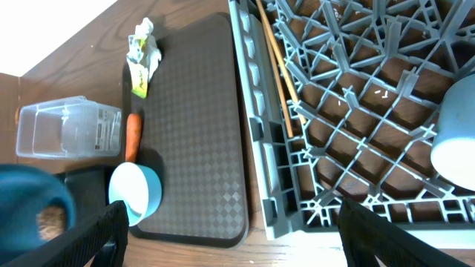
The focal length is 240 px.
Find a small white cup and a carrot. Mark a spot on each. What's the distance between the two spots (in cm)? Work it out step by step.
Small white cup: pixel (134, 185), depth ≈ 49.6 cm
Carrot: pixel (134, 119), depth ≈ 50.7 cm
Gap across the image ≈ 13.5 cm
Depth gap = 50.7 - 49.6 = 1.1 cm
Straight-line distance = sqrt(gap across the image^2 + depth gap^2) = sqrt(13.5^2 + 1.1^2) = 13.5 cm
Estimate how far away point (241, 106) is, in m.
0.408
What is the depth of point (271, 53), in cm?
36.0
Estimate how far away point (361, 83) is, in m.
0.312
